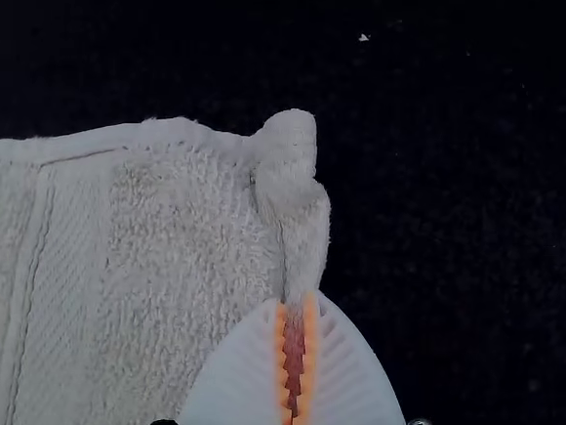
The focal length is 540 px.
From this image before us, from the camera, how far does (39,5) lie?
0.184 metres

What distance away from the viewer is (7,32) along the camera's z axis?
0.596 ft

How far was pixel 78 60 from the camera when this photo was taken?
0.165 meters

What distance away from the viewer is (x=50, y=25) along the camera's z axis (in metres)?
0.177

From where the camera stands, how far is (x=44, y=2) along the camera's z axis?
18.4 centimetres

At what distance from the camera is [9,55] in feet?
0.575

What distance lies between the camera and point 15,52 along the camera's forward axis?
0.175 m
